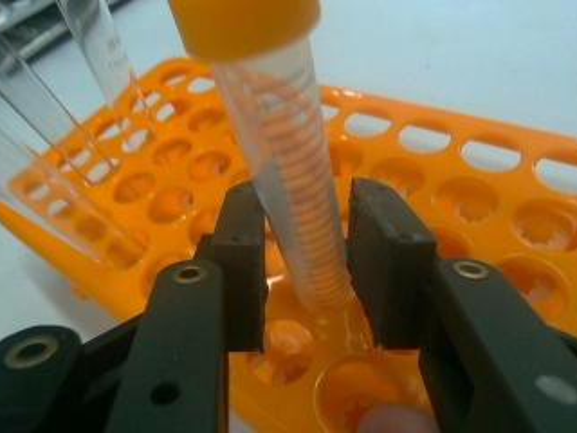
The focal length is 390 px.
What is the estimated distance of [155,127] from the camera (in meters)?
0.18

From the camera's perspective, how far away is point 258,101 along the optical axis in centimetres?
6.2

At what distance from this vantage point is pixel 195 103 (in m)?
0.18

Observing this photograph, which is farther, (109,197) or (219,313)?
(109,197)

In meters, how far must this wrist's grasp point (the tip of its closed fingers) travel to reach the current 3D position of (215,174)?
0.06

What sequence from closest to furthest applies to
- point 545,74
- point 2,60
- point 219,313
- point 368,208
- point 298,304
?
point 219,313 < point 368,208 < point 298,304 < point 2,60 < point 545,74

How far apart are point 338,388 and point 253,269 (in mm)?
44

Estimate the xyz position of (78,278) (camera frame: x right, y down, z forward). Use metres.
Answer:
(-0.072, 0.021, 0.133)

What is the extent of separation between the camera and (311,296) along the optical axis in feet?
0.31

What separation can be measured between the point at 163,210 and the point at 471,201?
10.7 cm

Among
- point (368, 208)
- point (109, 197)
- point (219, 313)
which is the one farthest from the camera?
point (109, 197)

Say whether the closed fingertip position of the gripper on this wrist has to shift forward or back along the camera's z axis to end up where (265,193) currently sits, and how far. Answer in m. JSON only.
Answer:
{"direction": "back", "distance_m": 0.036}

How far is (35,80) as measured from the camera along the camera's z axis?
0.448ft

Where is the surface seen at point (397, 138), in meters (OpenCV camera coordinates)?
(0.040, -0.029, 0.144)

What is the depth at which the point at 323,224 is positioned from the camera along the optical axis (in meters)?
0.08

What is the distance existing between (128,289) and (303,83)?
3.59 inches

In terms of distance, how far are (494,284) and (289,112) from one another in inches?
1.79

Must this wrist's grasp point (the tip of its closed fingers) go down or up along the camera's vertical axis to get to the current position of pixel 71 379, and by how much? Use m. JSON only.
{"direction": "down", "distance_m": 0.016}

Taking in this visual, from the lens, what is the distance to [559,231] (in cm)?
11.4

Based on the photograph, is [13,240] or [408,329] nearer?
[408,329]

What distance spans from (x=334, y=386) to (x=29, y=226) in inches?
5.20

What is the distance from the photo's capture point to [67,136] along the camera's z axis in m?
0.16

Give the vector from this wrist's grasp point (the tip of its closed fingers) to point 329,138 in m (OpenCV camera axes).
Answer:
(0.009, -0.036, 0.037)

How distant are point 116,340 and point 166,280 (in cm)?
1.3

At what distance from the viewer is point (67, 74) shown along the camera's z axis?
1.124 feet

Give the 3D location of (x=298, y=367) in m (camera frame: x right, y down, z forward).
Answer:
(0.003, 0.040, 0.103)
